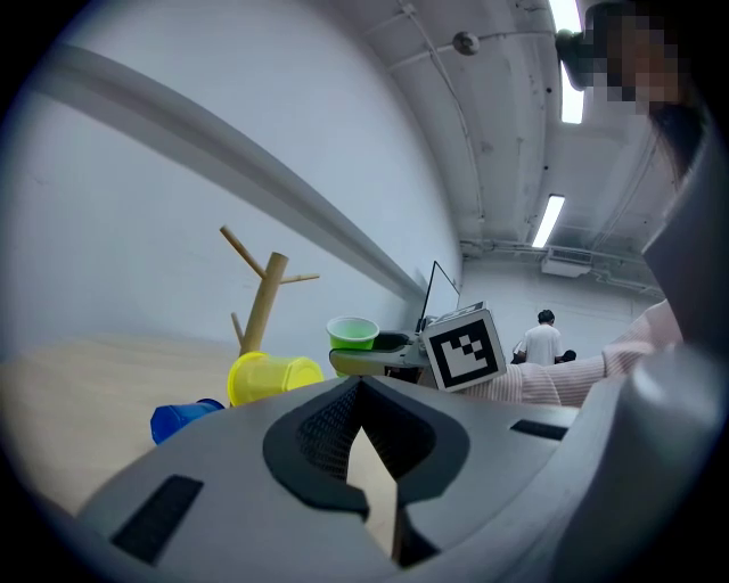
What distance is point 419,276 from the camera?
1.678m

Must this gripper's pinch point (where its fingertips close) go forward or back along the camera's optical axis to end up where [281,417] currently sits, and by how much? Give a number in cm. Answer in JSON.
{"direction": "back", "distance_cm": 5.2}

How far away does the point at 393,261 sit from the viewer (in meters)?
1.248

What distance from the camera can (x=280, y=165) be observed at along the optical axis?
55.7cm

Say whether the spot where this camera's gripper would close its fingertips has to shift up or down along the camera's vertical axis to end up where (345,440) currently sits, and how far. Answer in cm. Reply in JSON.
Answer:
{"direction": "down", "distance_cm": 3.8}

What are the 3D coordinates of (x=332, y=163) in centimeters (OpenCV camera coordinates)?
(-13.1, -59.1, 71.8)

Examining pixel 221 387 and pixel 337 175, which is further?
pixel 337 175

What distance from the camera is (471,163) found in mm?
1594

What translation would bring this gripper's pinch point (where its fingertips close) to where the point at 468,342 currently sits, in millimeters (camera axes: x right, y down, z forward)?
(86, -5, 20)

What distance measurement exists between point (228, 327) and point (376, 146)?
1.319 meters

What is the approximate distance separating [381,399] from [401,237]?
1.336 meters

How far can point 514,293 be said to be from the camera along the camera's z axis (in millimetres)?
2887

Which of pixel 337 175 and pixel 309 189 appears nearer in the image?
pixel 309 189

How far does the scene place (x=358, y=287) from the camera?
1.223 m

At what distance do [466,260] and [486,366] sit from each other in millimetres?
4421

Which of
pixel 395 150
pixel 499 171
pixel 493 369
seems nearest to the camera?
pixel 493 369

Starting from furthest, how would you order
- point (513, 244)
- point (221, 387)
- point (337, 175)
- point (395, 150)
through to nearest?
1. point (513, 244)
2. point (395, 150)
3. point (337, 175)
4. point (221, 387)

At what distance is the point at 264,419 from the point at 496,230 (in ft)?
12.593

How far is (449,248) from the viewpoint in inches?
101.15

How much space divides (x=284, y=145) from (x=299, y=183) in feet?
0.565

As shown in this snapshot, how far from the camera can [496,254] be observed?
3228mm

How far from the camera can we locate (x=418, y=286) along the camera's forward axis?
5.570 feet

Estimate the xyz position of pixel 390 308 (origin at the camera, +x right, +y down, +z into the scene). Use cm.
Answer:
(29.1, 20.5, 161.3)

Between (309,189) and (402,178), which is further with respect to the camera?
(402,178)

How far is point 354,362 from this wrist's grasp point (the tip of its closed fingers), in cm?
8.0

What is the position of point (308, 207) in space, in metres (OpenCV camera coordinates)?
(-0.261, -0.401, 0.812)

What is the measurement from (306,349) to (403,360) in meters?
0.899
